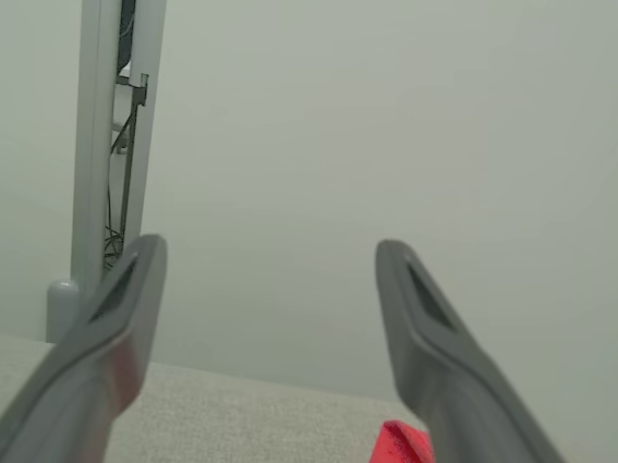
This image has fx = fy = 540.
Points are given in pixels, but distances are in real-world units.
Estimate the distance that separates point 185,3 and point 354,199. 0.273 meters
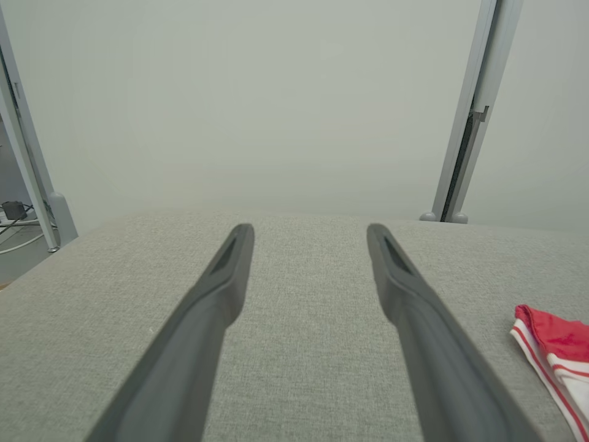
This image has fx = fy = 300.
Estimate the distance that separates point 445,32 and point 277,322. 0.629 meters
